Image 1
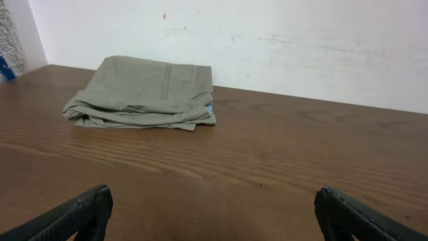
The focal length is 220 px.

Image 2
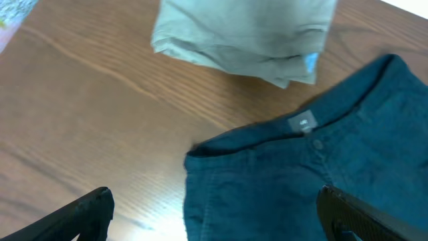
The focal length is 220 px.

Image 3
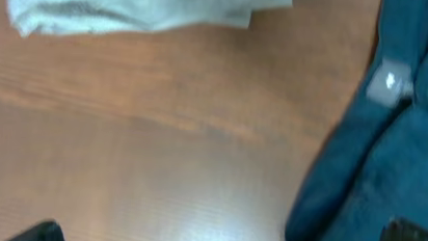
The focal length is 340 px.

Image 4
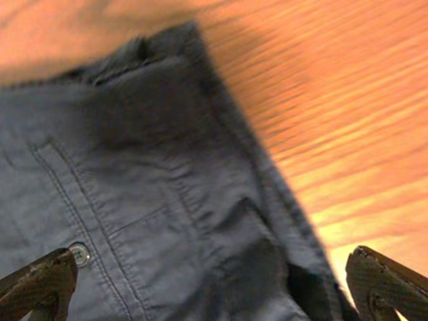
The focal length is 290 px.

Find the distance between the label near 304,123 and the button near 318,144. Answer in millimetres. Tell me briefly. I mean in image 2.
Somewhere around 41 mm.
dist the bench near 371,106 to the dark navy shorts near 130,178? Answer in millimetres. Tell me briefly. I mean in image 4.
I get 184 mm.
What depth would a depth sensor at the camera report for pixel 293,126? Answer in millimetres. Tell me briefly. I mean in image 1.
It's roughly 473 mm from the lens.
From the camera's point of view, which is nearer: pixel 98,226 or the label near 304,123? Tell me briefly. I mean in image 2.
Pixel 98,226 is in front.
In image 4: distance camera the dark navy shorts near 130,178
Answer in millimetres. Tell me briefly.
Maybe 212 mm.
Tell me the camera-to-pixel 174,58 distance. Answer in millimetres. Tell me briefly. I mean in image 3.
Approximately 347 mm.
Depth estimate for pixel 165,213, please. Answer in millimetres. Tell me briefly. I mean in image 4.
Roughly 209 mm from the viewpoint.
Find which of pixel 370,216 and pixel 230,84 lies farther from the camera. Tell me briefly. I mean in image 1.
I'd go with pixel 230,84.
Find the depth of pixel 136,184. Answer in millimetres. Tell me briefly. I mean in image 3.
Roughly 340 mm.
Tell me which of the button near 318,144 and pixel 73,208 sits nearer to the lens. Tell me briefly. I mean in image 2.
That would be pixel 73,208.
